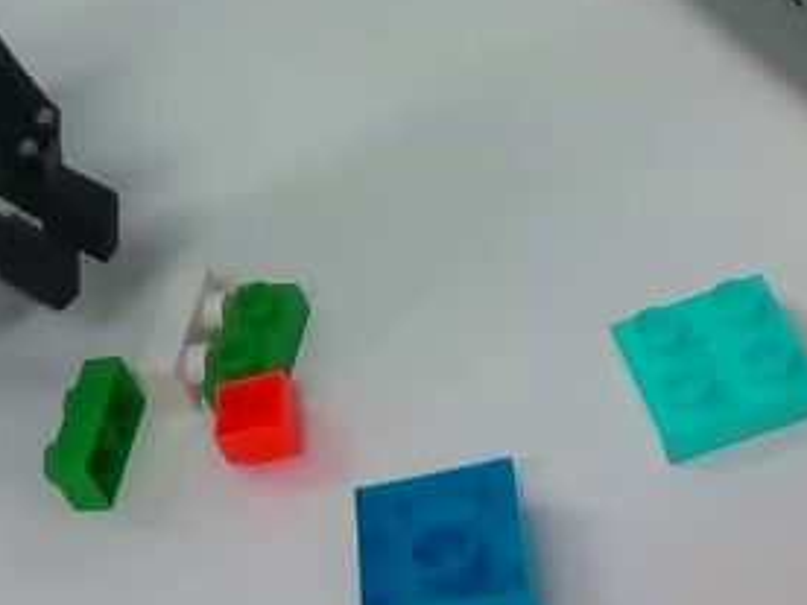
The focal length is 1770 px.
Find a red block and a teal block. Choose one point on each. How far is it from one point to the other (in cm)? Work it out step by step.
Red block: pixel (258, 419), depth: about 37.7 cm
Teal block: pixel (720, 366), depth: about 34.6 cm
Difference in the image plane: about 9.0 cm
Depth difference = 37.7 - 34.6 = 3.1 cm
Straight-line distance = sqrt(difference in the image plane^2 + depth difference^2) = sqrt(9.0^2 + 3.1^2) = 9.5 cm
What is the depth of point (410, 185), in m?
0.434
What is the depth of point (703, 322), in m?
0.355
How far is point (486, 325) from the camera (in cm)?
39.0
